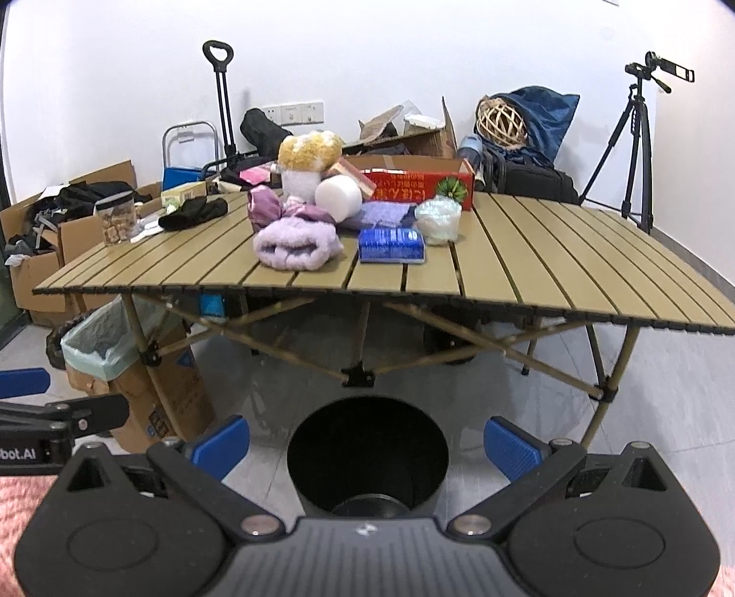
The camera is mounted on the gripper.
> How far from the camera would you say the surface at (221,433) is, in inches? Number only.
4.2
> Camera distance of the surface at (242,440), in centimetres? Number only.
11.8
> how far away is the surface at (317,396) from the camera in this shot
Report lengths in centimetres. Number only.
92.7
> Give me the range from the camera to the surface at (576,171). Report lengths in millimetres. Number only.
1255
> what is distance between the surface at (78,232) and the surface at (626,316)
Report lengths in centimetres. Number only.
141.9
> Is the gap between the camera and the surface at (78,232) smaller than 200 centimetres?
Yep.
